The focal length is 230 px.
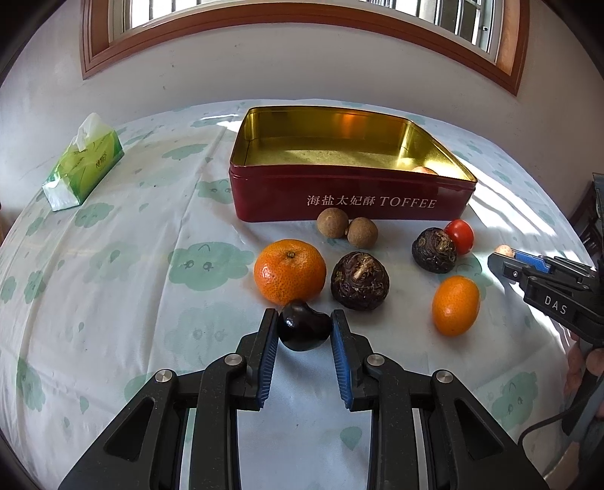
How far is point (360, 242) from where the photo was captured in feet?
0.533

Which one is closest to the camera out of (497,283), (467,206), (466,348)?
(466,348)

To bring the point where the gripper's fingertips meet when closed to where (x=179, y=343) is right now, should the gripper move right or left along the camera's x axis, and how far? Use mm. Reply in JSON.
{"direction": "left", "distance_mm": 75}

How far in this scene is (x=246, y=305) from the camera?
0.140 meters

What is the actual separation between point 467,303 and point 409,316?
0.134 feet

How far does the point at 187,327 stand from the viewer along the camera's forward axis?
12.7cm

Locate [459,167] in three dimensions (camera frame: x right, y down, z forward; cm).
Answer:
(17.2, -9.6, 20.0)

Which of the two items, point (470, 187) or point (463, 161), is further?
point (463, 161)

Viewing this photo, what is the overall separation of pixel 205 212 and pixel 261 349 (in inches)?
5.86

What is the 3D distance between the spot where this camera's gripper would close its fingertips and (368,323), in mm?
42

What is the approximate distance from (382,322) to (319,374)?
0.051 metres

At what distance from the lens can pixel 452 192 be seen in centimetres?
17.9

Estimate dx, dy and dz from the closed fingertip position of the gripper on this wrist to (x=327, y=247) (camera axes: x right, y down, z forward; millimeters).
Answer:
(18, -41, 44)

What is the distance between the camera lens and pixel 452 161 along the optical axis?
210 mm

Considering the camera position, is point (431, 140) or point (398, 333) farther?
point (431, 140)

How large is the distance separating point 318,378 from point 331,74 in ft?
2.241

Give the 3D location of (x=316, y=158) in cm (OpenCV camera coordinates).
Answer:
(1.5, -11.5, 26.1)

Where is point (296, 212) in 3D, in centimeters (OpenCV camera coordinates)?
(-0.5, -3.5, 18.4)

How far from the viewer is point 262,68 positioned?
46.9 centimetres

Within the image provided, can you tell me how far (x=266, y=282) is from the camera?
0.126 meters

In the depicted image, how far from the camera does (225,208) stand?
0.644 ft

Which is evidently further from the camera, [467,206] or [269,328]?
[467,206]

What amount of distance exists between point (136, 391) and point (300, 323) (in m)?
0.111

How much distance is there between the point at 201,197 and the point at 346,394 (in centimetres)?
20.4

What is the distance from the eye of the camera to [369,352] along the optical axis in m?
0.084

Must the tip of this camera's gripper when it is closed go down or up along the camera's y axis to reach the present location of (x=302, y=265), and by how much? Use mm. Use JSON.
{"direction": "up", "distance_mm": 29}

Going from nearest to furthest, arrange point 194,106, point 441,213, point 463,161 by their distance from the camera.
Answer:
point 441,213
point 463,161
point 194,106
